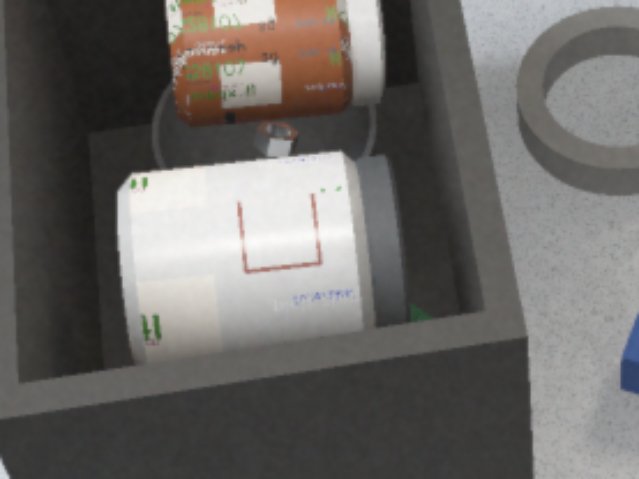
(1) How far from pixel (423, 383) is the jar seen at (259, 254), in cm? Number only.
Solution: 10.1
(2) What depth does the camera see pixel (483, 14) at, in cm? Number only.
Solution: 116.9
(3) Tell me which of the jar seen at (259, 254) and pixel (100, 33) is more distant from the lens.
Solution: pixel (100, 33)
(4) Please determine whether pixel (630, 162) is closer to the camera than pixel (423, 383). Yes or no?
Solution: No.
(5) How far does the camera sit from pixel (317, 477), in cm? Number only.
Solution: 87.7
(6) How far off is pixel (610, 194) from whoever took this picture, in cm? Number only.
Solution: 109.7
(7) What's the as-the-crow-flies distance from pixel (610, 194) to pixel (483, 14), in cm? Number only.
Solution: 13.4
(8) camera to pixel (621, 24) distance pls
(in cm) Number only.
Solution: 112.6
